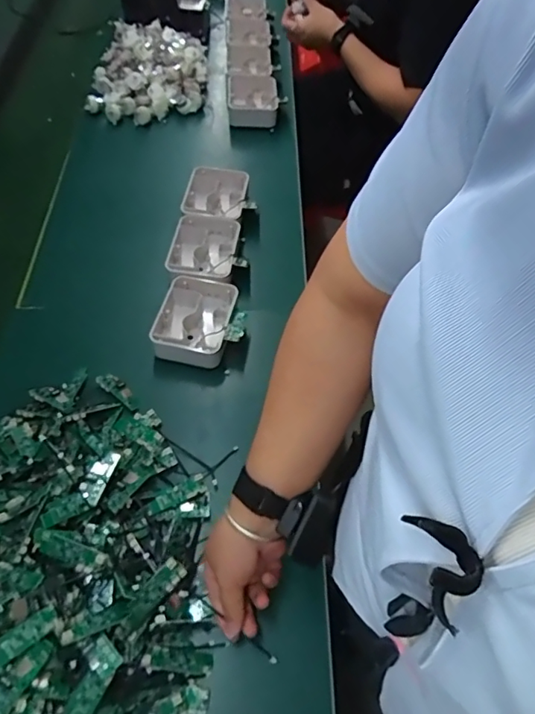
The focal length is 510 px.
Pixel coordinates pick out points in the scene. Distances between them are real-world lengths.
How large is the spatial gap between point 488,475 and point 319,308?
23.0 cm

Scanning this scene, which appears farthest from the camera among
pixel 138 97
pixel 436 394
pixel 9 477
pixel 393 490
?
pixel 138 97

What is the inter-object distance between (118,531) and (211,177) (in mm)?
586

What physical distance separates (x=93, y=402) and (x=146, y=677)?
1.071 feet

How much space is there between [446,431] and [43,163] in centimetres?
130.4

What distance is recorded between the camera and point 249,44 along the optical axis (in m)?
1.11

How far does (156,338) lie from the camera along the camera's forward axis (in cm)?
67.8

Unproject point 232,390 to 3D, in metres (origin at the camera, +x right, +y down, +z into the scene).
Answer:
(-0.049, 0.047, 0.707)

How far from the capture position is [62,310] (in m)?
0.97

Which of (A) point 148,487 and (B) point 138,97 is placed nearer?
(A) point 148,487

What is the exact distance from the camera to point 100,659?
0.47 metres

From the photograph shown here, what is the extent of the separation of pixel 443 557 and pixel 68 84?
1327 mm

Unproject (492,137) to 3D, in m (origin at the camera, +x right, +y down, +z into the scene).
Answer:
(0.097, -0.095, 0.219)

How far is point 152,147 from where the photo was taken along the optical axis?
3.336 feet

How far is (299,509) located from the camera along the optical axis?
0.44 m

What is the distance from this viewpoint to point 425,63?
3.094 feet

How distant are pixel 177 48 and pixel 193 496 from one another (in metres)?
0.92

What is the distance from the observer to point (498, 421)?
19.6 cm

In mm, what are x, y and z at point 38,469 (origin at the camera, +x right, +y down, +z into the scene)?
(-266, 130, 590)

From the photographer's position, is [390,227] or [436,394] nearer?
[436,394]

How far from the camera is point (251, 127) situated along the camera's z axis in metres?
0.98

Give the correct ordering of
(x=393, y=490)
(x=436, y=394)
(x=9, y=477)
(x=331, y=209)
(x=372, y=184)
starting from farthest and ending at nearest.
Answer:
1. (x=331, y=209)
2. (x=9, y=477)
3. (x=372, y=184)
4. (x=393, y=490)
5. (x=436, y=394)

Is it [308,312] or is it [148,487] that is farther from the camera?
[148,487]
